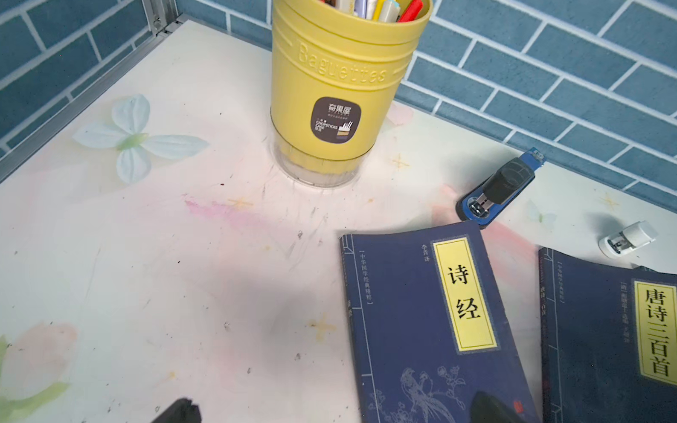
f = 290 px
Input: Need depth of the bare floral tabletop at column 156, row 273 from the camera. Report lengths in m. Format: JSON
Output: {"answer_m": 0.226}
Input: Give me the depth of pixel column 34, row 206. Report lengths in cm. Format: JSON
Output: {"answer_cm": 23.5}
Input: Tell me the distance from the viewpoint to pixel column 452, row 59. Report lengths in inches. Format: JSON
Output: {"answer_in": 16.1}
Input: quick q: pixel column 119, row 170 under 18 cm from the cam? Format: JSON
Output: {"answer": false}
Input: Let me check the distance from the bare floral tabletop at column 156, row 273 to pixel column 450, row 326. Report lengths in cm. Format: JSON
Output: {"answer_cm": 24.6}
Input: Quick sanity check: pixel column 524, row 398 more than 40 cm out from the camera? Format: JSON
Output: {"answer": false}
